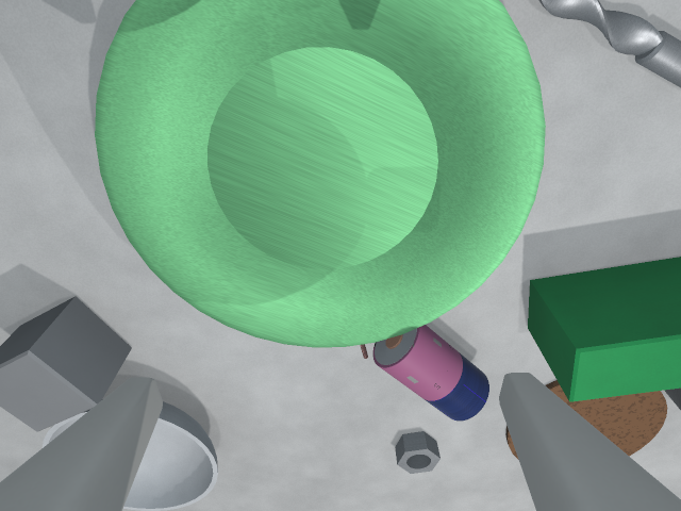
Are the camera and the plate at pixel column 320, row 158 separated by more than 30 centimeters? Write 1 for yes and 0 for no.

0

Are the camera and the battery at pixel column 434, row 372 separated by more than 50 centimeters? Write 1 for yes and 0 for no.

0

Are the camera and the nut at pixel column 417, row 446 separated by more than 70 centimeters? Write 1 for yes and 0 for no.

0

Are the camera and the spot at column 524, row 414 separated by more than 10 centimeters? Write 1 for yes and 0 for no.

0

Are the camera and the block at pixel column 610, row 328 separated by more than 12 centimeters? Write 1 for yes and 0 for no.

1

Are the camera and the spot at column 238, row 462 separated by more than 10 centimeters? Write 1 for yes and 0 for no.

1

